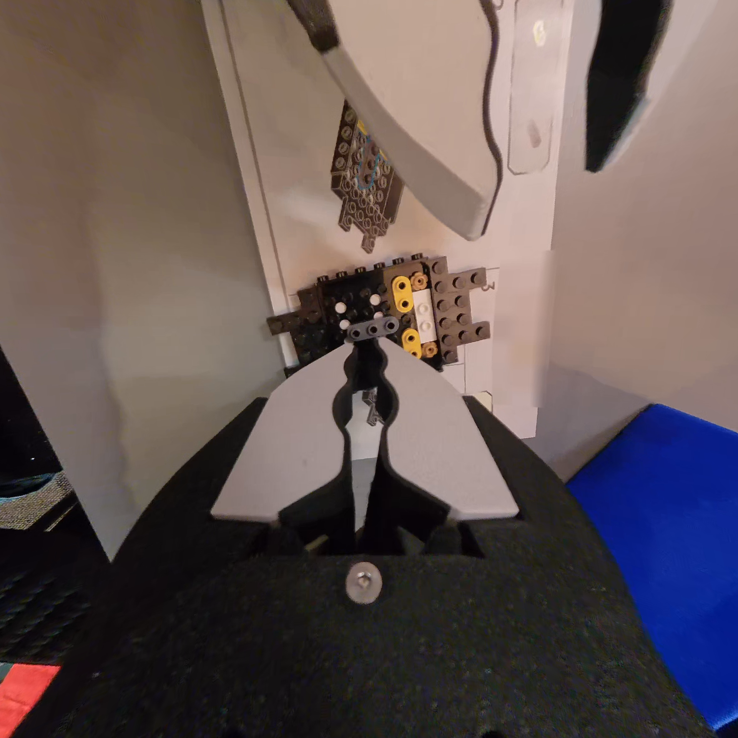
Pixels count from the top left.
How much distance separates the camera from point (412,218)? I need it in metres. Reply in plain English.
The z-distance from the camera to point (412,218) is 0.131 metres.
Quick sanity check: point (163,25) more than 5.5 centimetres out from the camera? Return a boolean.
true
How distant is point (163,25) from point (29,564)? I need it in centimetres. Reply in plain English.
distance from point (29,564) to point (163,25) is roughly 32.0 centimetres
